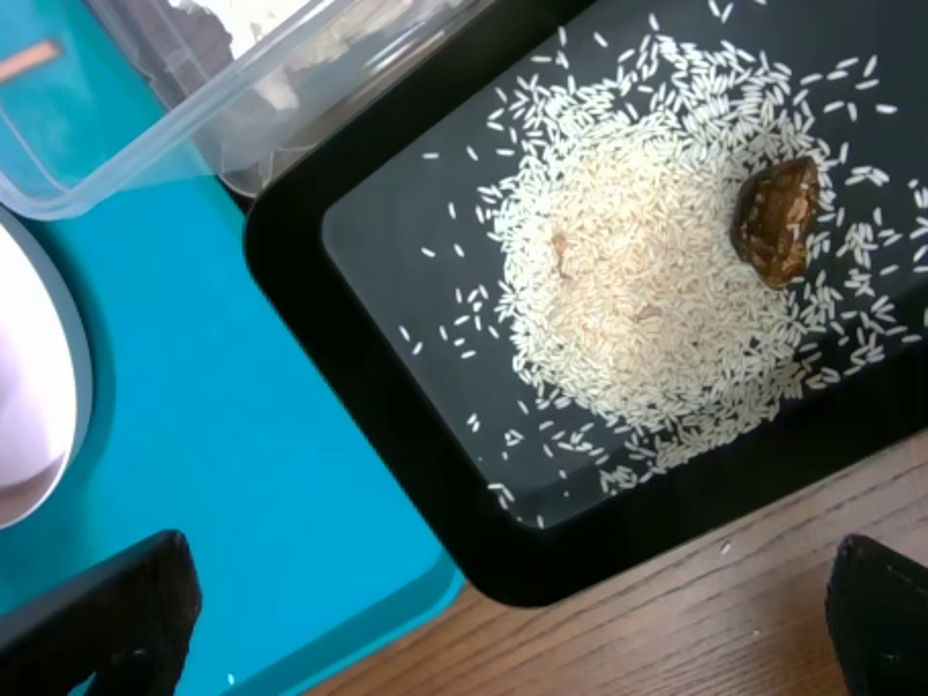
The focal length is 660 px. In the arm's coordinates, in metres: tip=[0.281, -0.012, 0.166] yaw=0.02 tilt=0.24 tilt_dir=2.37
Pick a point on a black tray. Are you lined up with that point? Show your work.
Black tray: pixel (530, 564)
Spot straight below the gripper: (587, 308)
Gap right in the image ≈ -0.018 m
Gap up in the image ≈ -0.108 m
Image right, in the arm's axes = (cos(yaw), sin(yaw)) = (cos(0.02), sin(0.02)) = (1.000, 0.020)
Image up, in the arm's axes = (-sin(yaw), cos(yaw)) = (-0.020, 1.000)
Move = gap right × image right + gap up × image up = -0.018 × (1.000, 0.020) + (-0.108) × (-0.020, 1.000) = (-0.016, -0.108) m
New position = tip + move = (0.281, -0.012) + (-0.016, -0.108) = (0.265, -0.120) m
Length of the move = √((-0.016)² + (-0.108)²) = 0.109 m
Lined up (within 0.02 m)? 0.109 ≥ 0.02, so no
